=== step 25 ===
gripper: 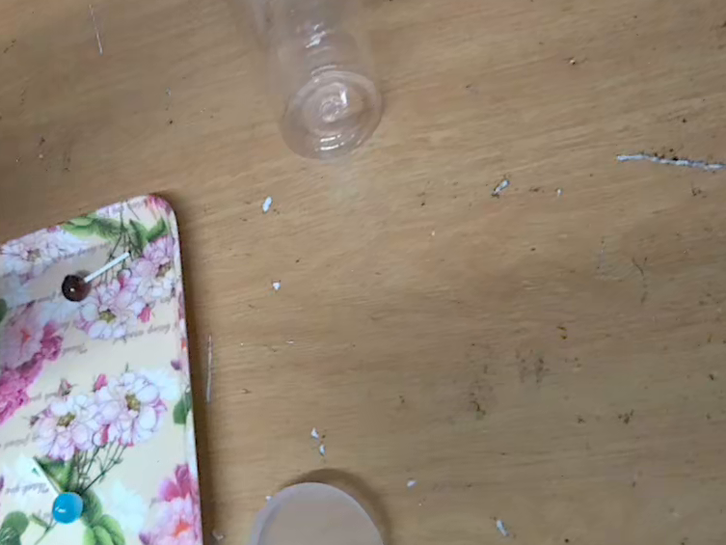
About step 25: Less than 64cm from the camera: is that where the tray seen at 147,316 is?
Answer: Yes
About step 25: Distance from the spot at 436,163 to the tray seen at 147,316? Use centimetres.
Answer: 15.6cm
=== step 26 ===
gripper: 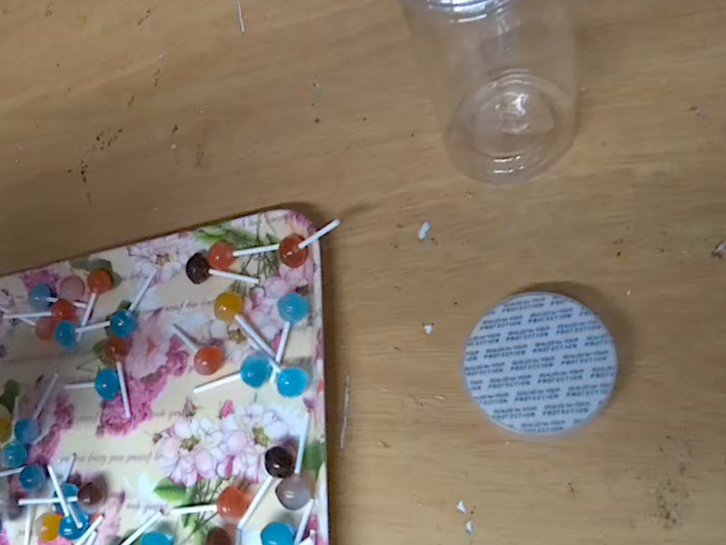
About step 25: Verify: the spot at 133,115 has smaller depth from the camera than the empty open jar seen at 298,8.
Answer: No
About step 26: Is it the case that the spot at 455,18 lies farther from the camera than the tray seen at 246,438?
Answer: No
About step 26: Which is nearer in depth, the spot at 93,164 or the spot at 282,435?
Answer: The spot at 282,435
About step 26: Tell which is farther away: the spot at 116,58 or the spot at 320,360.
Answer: The spot at 116,58
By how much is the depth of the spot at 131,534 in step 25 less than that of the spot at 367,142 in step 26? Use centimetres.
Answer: 8.1cm
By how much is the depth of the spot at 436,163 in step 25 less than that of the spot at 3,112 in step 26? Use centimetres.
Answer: 12.4cm
